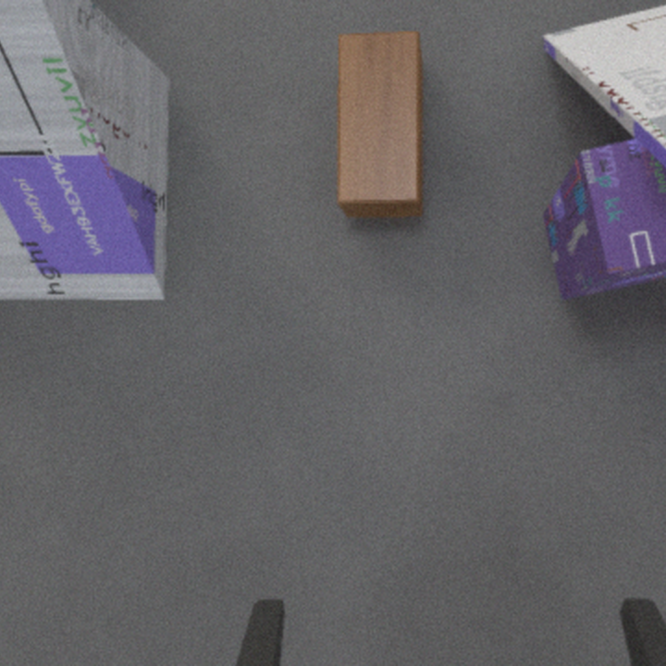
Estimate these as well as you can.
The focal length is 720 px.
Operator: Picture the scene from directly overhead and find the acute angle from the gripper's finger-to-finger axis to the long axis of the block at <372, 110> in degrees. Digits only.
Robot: 90
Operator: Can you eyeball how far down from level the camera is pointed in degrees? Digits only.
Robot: 80
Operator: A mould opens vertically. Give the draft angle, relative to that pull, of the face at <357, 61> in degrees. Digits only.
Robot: 90
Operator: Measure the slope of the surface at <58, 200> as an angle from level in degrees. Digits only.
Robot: 49
